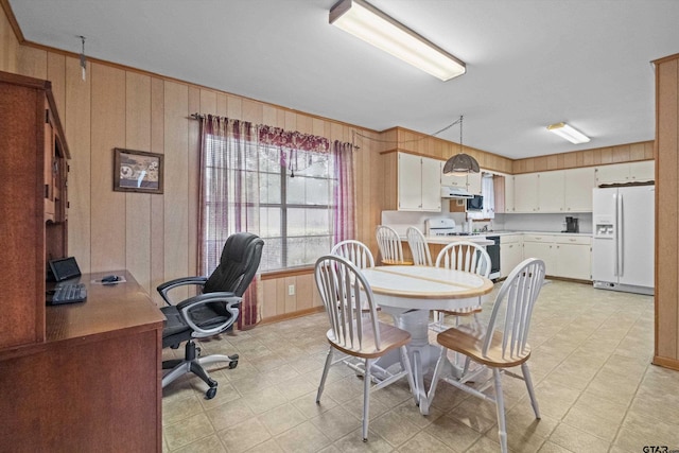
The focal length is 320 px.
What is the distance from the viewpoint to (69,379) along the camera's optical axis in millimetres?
1081

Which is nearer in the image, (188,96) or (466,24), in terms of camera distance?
(466,24)

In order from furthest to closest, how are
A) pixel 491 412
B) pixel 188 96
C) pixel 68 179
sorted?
pixel 188 96, pixel 68 179, pixel 491 412

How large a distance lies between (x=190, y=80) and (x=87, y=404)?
2735 millimetres

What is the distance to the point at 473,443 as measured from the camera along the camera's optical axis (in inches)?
64.5

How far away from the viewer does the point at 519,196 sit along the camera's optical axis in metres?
6.66

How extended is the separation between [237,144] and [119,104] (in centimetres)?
100

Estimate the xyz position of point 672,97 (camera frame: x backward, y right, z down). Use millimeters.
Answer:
(-2467, 2582, -1005)

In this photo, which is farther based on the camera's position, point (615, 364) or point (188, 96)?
point (188, 96)

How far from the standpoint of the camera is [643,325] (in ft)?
11.1

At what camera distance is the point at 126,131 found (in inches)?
106

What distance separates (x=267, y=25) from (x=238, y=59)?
555mm

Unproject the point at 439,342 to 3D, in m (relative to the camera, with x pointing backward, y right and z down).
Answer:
(-1.87, 0.59, 0.68)

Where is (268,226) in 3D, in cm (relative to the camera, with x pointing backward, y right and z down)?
(-359, -80, 0)

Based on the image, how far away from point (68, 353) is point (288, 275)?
2630 mm

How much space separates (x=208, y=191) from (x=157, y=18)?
1437 millimetres

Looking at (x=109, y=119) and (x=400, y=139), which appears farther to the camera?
(x=400, y=139)

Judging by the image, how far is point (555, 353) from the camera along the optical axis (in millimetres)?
2719

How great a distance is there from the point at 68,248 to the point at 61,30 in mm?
1546

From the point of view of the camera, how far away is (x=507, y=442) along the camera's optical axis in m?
1.64

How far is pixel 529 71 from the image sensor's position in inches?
109

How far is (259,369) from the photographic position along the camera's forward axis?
2.45 m

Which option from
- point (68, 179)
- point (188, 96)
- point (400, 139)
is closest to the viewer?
point (68, 179)
